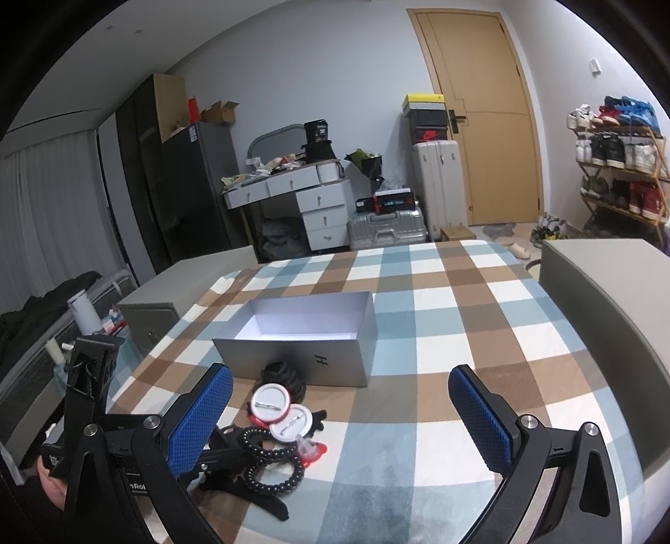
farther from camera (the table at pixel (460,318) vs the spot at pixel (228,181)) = the spot at pixel (228,181)
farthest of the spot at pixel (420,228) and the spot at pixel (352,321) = the spot at pixel (420,228)
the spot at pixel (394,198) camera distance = 1.44 m
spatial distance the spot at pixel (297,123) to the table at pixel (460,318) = 2.23 m
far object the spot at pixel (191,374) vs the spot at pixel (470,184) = the spot at pixel (470,184)
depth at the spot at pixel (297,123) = 1.88 m
